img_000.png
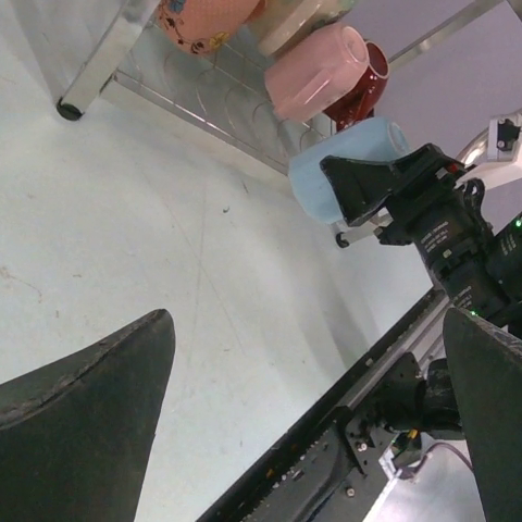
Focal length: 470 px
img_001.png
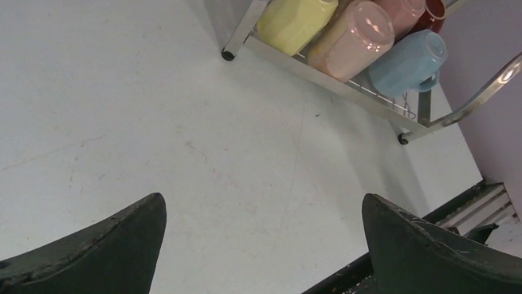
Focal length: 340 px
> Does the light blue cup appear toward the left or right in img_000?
right
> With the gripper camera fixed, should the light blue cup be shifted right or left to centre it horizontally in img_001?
left
